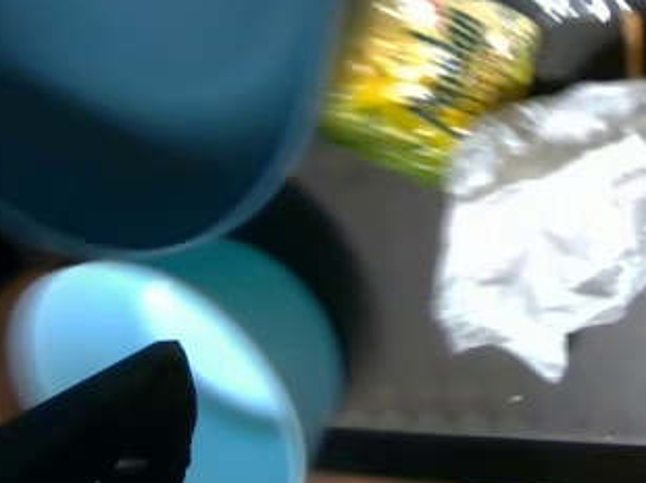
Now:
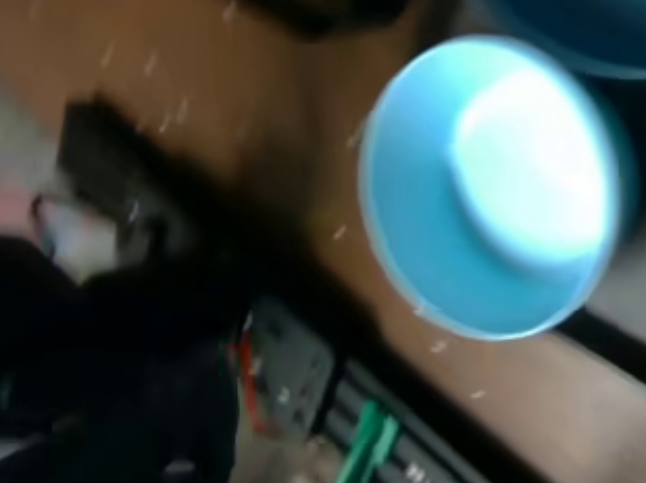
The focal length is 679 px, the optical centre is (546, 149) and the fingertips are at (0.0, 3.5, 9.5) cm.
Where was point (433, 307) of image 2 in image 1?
out of view
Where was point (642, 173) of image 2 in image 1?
[319, 293]
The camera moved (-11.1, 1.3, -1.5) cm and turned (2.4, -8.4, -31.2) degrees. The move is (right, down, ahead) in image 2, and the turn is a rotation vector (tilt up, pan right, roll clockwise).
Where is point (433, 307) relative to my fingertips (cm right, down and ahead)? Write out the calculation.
Same point in image 1: out of view, so can't triangulate
Depth ≈ 29.5 cm
Right of the camera = (x − centre x) × depth / focal length = (433 − 546) × 29.5 / 679 = -4.9 cm
Down from the camera = (y − centre y) × depth / focal length = (307 − 149) × 29.5 / 679 = 6.9 cm
From the fingertips = (right, down, depth) − fingertips = (-4.9, 6.9, 29.5) − (0.0, 3.5, 9.5) = (-4.9, 3.4, 20.0) cm
Is that point where the fingertips would close? no
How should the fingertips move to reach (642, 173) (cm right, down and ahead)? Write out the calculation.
Same point in image 1: (319, 293)
Lens distortion: small
Corrected for the turn = (319, 293) rotated by (-2.4, 8.4, 31.2) degrees = (373, 207)
Shift in x = 373 − 642 = -269 px
Pixels from centre = 373 − 546 = -173 px
Depth = (focal length × move right − pixels from centre × move ahead) / shift = (679 × (-11.1) − (-173) × (-1.5)) / (-269) = (-7536.9 − 259.5) / (-269) = -7796.4 / (-269) = 29.0 cm
Right of the camera = (x − centre x) × depth / focal length = (642 − 546) × 29.0 / 679 = 4.1 cm
Down from the camera = (y − centre y) × depth / focal length = (173 − 149) × 29.0 / 679 = 1.0 cm
From the fingertips = (right, down, depth) − fingertips = (4.1, 1.0, 29.0) − (0.0, 3.5, 9.5) = (4.1, -2.5, 19.5) cm
Is that point where the fingertips would close? no
